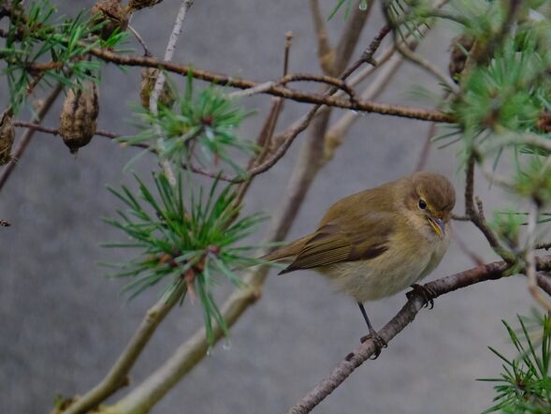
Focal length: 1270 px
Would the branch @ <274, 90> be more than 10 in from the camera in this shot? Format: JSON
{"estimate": true}
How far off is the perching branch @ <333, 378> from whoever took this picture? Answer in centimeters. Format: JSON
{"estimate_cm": 68.5}
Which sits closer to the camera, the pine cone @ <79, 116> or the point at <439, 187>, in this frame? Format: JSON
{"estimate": "pine cone @ <79, 116>"}
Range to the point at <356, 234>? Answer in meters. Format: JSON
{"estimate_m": 0.993}
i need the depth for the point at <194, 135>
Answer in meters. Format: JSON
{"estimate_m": 0.528}
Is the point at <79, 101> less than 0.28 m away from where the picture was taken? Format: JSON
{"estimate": false}
